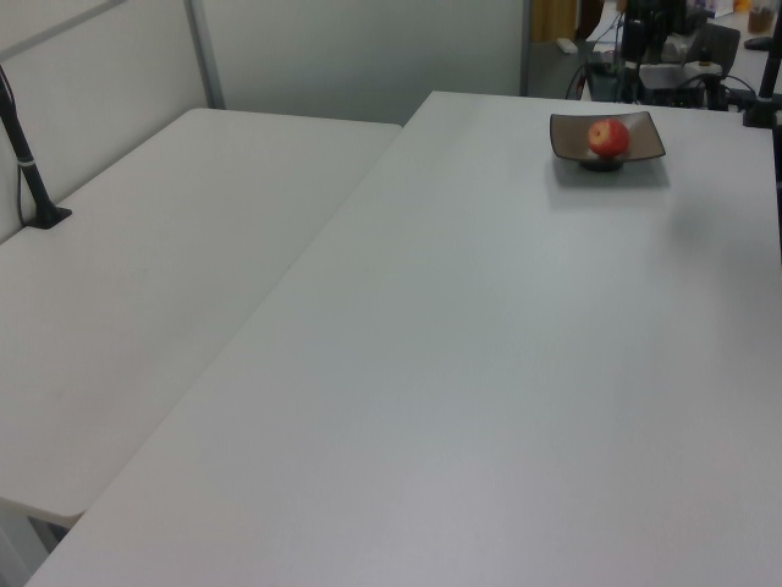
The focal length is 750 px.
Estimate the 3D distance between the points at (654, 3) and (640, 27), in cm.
4.3
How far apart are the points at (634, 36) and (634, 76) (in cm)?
7.4
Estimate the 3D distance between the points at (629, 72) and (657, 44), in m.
0.101
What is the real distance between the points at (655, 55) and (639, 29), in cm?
13.7
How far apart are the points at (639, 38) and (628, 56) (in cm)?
3.3
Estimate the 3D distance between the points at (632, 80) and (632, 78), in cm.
0.3
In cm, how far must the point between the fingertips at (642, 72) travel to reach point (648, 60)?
4.5
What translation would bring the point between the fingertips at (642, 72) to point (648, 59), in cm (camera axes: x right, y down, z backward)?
1.9, -3.1, -2.6
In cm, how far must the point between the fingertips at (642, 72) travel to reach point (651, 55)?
4.6
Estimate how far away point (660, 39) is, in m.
1.261
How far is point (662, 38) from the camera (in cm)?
125.1
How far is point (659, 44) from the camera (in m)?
1.265
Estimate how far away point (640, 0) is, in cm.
116.7
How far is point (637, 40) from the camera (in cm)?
116.8
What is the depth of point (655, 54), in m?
1.277
